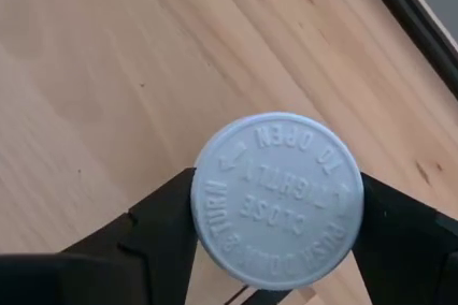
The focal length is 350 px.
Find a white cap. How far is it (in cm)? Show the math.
Pixel: (278, 185)
Endpoints: (277, 113), (277, 289)
Apparent size = 289 − 113 = 176 px
Actual size ≈ 4.0 cm
Depth = focal length × actual size / apparent size = 350 × 4.0 / 176 = 8.0 cm
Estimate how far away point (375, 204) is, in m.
0.083
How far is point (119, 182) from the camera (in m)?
0.178
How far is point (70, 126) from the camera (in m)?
0.178
